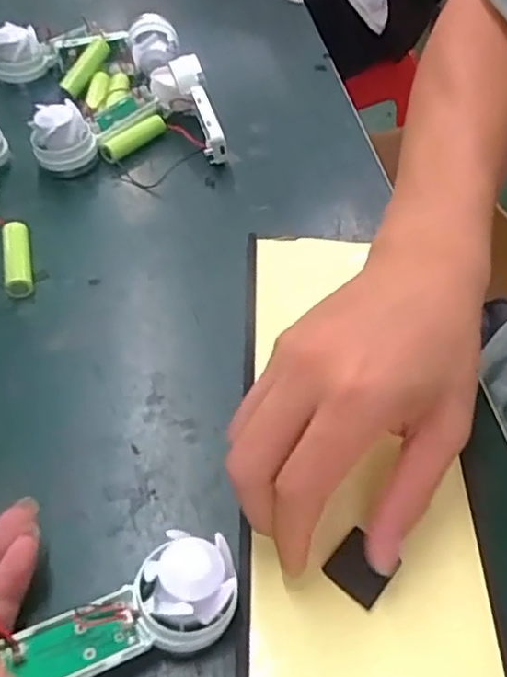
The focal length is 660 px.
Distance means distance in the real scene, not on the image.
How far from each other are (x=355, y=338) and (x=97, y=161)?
0.898 ft

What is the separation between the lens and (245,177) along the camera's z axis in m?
0.457

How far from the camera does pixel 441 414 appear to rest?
262 millimetres

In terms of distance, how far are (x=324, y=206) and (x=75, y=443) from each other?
221mm

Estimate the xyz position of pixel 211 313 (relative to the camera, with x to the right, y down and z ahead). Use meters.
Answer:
(-0.023, -0.014, 0.376)

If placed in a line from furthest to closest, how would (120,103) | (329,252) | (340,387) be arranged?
(120,103), (329,252), (340,387)

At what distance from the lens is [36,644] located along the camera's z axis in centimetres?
24.6

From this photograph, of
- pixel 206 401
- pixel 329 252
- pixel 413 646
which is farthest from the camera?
pixel 329 252

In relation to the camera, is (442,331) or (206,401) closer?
(442,331)

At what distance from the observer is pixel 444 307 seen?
0.265 m

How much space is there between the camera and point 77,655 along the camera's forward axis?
247 mm

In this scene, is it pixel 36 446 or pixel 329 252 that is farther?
pixel 329 252

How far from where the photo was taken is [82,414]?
33.2 cm

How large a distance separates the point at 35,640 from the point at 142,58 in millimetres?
409

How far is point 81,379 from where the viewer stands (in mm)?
343

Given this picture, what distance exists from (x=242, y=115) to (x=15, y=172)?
0.166 meters

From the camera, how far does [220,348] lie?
1.183 feet

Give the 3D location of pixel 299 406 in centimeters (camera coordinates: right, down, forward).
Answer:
(1.8, 2.6, 25.1)

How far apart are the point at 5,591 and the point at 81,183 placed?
27.6 cm

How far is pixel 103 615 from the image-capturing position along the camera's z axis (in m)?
0.255

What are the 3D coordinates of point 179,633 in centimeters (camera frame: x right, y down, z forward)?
(-2.7, 11.1, 25.0)

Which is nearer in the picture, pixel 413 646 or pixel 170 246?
pixel 413 646

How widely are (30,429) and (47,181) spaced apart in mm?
193
